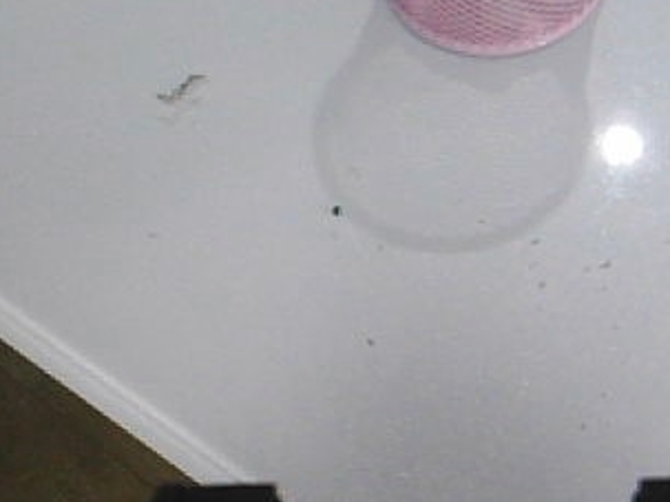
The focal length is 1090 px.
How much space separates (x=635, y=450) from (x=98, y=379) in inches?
6.37

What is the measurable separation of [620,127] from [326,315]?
0.379 ft

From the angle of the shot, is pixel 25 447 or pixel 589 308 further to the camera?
pixel 25 447

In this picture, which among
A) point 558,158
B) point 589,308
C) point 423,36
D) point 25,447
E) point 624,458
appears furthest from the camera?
point 25,447

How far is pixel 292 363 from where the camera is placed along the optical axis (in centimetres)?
33.2

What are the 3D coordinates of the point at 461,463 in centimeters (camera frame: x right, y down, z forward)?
(3.6, 6.1, 30.9)

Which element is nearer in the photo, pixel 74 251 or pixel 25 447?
pixel 74 251

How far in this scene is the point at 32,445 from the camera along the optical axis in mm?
1179

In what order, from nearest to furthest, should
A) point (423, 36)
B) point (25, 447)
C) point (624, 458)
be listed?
point (624, 458) < point (423, 36) < point (25, 447)

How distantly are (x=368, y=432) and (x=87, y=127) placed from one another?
149mm

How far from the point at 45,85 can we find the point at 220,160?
0.239 feet

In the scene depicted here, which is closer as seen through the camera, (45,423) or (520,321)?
(520,321)

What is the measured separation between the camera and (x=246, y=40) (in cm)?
39.3

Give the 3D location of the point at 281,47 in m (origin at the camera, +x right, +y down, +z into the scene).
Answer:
(-0.018, -0.072, 0.389)

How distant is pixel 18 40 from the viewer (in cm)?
40.6

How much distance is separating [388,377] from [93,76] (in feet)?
0.513

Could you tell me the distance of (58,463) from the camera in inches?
45.87

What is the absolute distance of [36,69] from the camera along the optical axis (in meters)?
0.399

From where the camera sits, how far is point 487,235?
1.124 feet

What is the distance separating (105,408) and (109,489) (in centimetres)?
84.8

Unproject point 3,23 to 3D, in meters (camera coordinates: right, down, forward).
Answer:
(-0.119, -0.082, 0.411)

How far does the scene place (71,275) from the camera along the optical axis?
357 mm

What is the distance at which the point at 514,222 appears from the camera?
34.3cm
